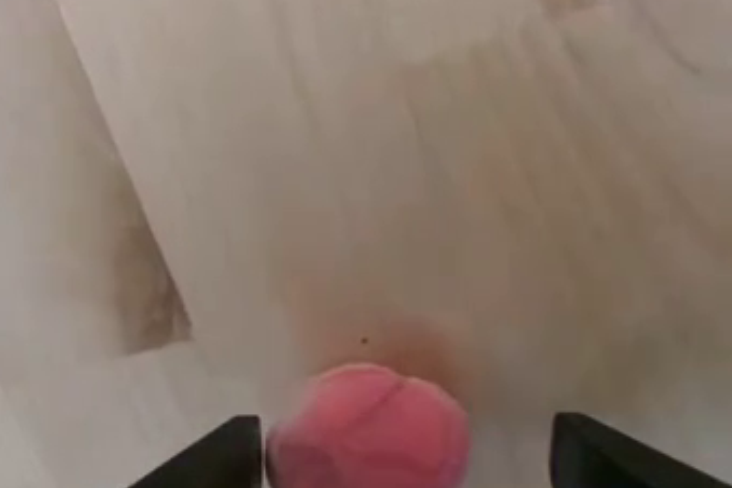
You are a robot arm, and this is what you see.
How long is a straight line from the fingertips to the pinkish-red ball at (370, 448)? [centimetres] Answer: 1
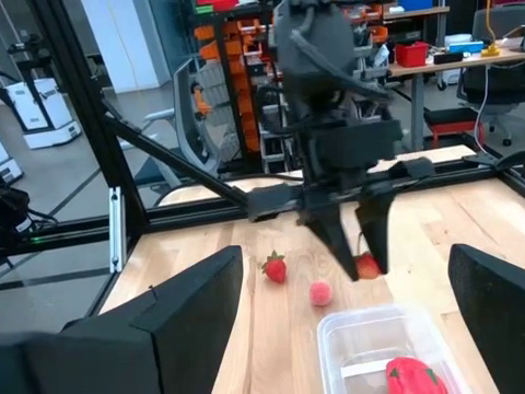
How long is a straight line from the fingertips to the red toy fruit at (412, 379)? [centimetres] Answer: 27
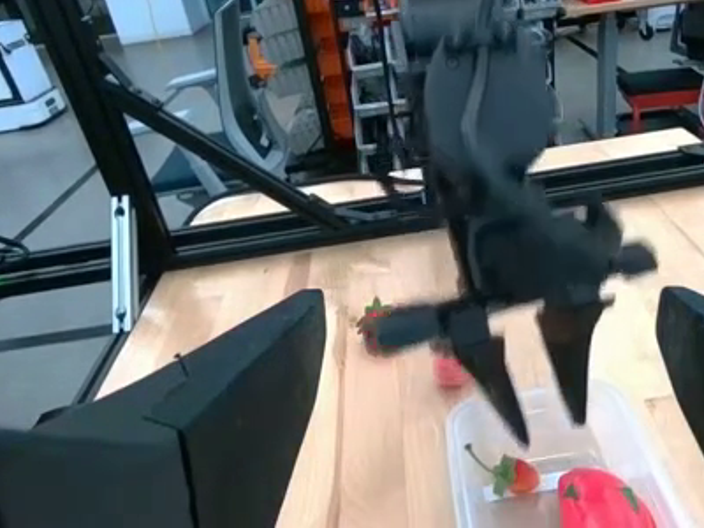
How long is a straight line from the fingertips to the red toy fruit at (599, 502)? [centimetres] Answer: 27
